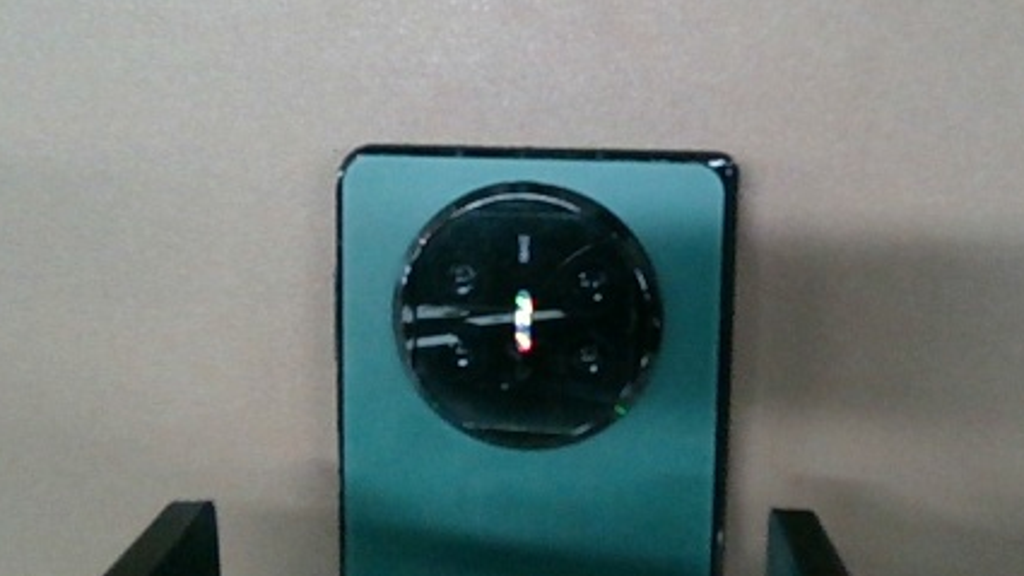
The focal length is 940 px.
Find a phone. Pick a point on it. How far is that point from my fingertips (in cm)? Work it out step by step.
Where the fingertips would meet: pixel (501, 531), depth ≈ 16.4 cm
Phone: pixel (538, 297), depth ≈ 16.2 cm
Ahead = object depth − fingertip depth = 16.2 − 16.4 = -0.2 cm
Right of the fingertips ≈ 0.7 cm
Down from the fingertips ≈ -4.1 cm
Distance = √(ahead² + right² + down²) = √((-0.2)² + 0.7² + (-4.1)²) = 4.2 cm
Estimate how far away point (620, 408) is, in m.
0.163
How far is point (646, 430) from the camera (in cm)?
16.5
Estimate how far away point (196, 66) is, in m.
0.180
